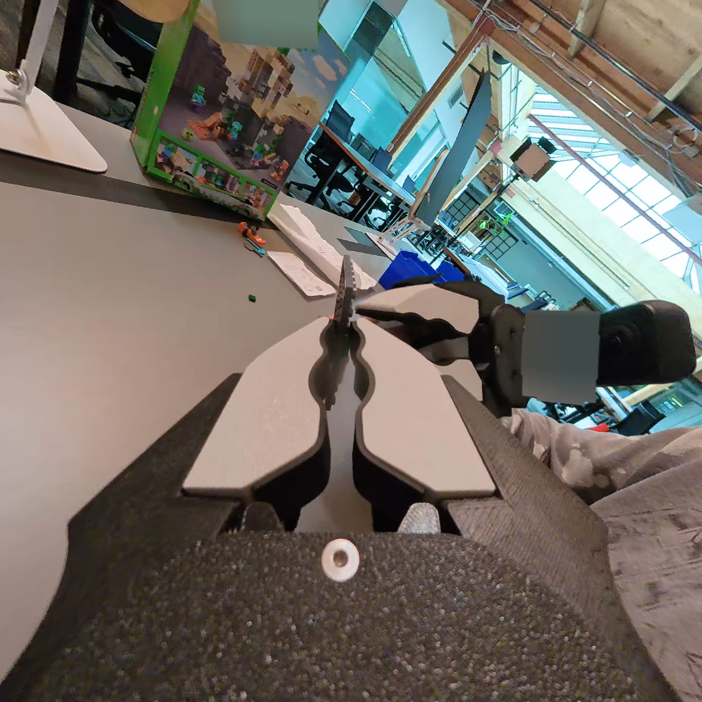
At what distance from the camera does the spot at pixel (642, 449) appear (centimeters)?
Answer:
33.5 cm
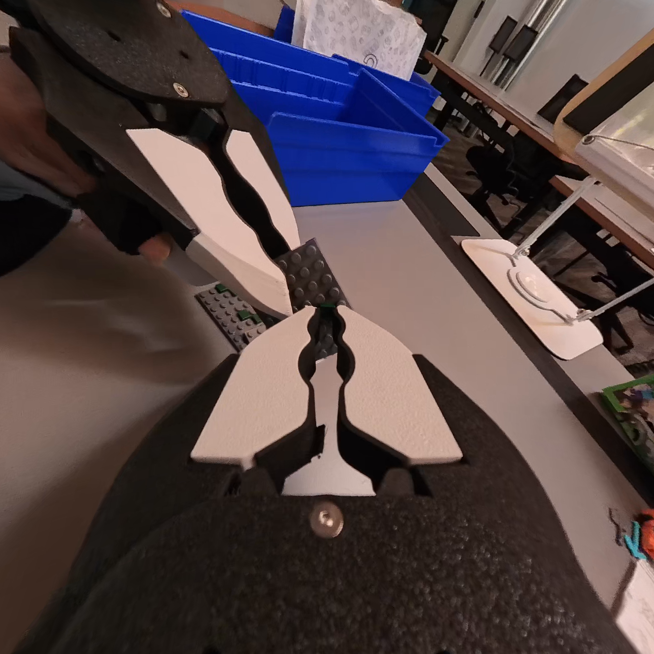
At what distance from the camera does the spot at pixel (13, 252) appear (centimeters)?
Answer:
18.2 cm
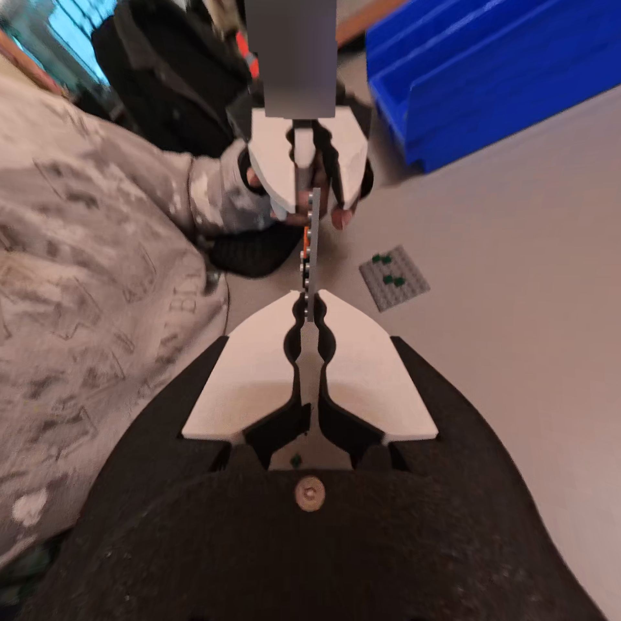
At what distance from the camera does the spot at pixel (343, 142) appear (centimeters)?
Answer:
15.9 cm
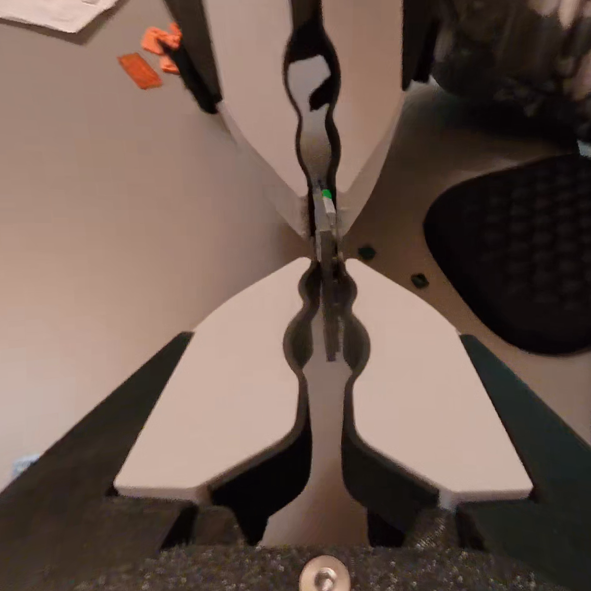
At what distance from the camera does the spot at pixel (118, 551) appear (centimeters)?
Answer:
5.8 cm
